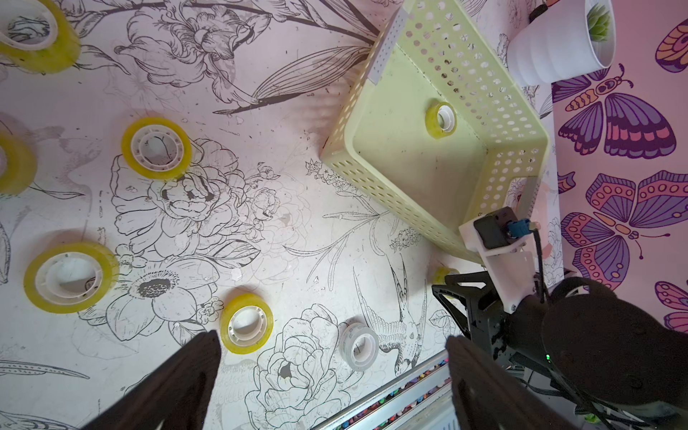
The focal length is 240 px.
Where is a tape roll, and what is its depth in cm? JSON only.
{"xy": [72, 273], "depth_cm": 18.5}
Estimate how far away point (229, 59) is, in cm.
23.7
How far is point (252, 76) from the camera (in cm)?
24.7
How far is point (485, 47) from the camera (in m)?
0.29
